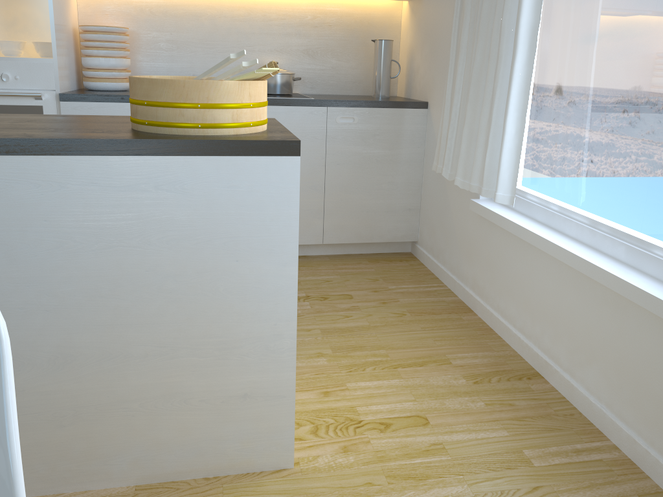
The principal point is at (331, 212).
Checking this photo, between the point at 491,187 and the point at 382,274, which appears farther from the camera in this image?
the point at 382,274

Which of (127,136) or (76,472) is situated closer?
(127,136)

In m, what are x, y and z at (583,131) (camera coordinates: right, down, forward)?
(0.92, -0.30, 2.10)

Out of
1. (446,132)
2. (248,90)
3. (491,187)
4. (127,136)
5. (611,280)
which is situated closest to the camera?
(127,136)

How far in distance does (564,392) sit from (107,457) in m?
1.54

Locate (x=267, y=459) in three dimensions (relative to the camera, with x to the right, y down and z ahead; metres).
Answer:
(-0.18, 0.70, 1.63)

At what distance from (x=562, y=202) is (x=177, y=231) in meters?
1.52

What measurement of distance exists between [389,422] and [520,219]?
102 centimetres

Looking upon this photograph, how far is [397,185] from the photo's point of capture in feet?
11.3

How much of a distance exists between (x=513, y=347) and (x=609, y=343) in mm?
605

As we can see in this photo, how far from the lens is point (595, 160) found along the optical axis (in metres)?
2.04

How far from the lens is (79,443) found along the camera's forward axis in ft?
4.94

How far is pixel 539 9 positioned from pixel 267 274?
149cm

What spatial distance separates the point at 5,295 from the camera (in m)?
1.37

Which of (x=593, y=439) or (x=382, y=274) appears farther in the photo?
(x=382, y=274)

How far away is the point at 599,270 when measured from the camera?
181 cm

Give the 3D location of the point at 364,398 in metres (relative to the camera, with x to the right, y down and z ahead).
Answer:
(0.12, 0.66, 2.02)

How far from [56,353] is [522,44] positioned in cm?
190

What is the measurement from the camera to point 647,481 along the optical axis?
5.44 feet

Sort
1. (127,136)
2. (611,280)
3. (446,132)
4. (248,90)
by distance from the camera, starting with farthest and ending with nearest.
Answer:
1. (446,132)
2. (611,280)
3. (248,90)
4. (127,136)

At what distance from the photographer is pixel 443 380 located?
2.16m

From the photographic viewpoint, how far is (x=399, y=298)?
9.58 ft

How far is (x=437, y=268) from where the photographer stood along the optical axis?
323cm
